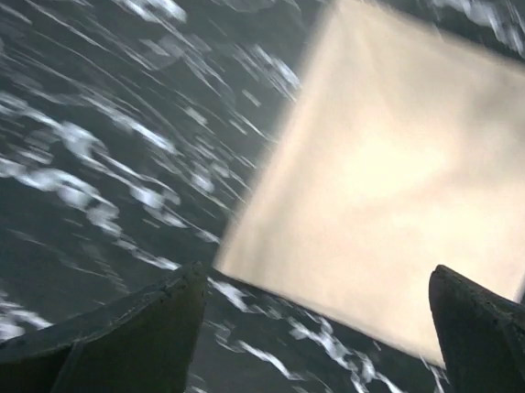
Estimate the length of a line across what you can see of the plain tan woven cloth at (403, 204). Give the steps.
Actual size ≈ 26.9 cm
Edges: (350, 326), (474, 46)
Size in pixels = √((474 - 350)² + (326 - 46)²) = 306 px
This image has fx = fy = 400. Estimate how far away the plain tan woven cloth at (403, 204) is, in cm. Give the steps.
Depth = focal length · actual size / size in pixels = 400 · 26.9 / 306 = 35.2 cm
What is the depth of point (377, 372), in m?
0.363
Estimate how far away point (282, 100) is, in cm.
34.0
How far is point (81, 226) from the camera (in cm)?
34.0
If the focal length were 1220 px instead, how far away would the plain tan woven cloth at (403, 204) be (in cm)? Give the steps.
Depth = focal length · actual size / size in pixels = 1220 · 26.9 / 306 = 107.2 cm
